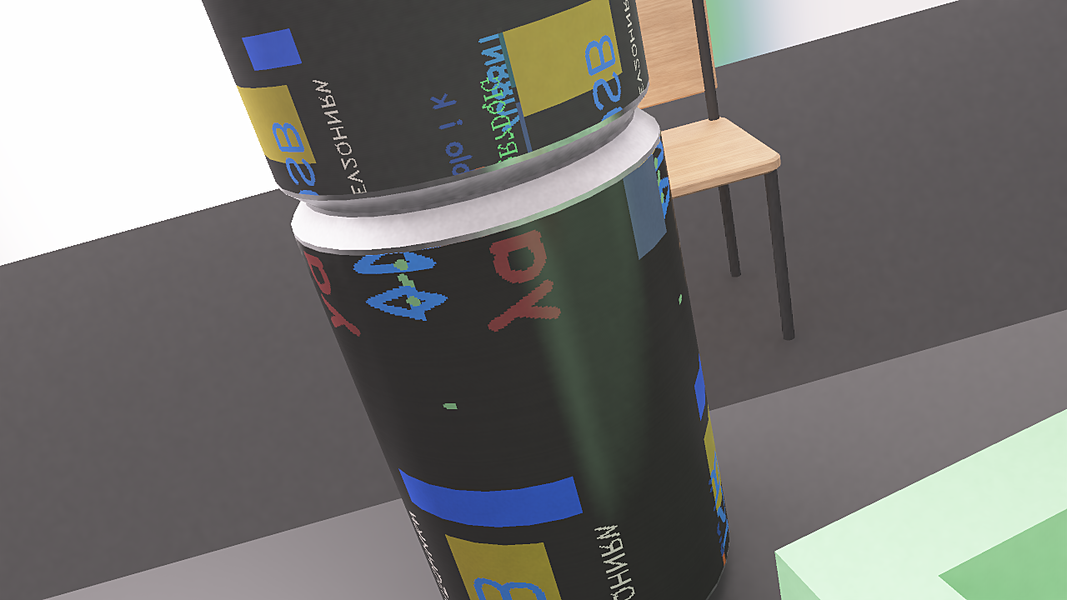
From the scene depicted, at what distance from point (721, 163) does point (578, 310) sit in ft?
5.53

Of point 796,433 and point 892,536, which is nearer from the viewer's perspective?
point 892,536

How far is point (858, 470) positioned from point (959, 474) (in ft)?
0.38

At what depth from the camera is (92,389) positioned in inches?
103.19

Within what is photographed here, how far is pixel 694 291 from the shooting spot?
222.1 cm

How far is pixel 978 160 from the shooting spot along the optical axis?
8.315ft

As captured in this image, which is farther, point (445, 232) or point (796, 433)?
point (796, 433)

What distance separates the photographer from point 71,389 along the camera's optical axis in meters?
2.66

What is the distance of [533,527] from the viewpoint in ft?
0.49

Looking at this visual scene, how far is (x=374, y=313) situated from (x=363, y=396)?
0.091ft

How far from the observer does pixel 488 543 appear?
15.5cm

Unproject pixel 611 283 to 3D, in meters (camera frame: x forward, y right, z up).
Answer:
(0.135, 0.013, 0.003)

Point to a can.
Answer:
(536, 378)

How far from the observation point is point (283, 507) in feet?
5.88

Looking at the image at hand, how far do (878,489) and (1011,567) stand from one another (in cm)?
11.5

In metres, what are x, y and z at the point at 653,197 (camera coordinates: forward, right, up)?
(0.140, 0.021, 0.018)

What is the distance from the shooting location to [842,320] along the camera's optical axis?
6.282 feet

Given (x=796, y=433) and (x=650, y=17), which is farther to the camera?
(x=650, y=17)
